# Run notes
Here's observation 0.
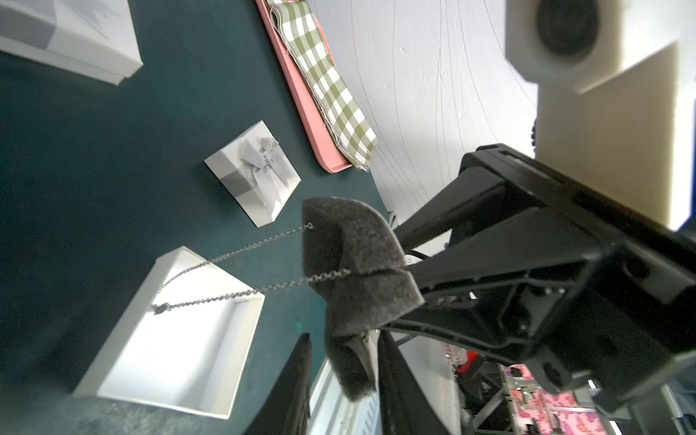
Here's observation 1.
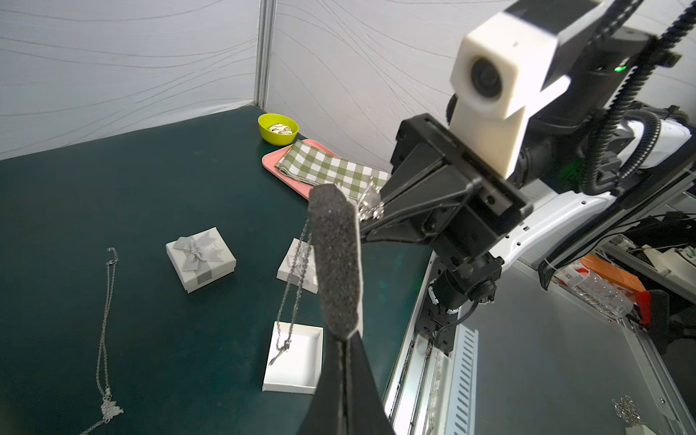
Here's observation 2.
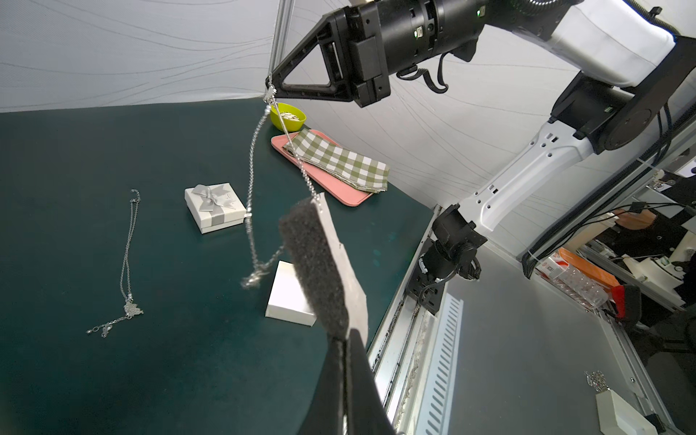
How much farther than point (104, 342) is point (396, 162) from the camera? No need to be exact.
roughly 54 centimeters

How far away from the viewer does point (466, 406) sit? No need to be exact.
roughly 36 centimeters

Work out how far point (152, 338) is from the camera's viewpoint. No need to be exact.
roughly 28 centimeters

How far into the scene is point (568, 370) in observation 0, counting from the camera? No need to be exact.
roughly 8 centimeters

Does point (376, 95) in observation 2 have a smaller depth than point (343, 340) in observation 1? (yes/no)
no

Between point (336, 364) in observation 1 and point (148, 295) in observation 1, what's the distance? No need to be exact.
roughly 39 centimeters

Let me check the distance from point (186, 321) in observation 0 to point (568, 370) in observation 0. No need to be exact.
roughly 20 centimeters

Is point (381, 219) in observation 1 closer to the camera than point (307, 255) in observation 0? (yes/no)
no

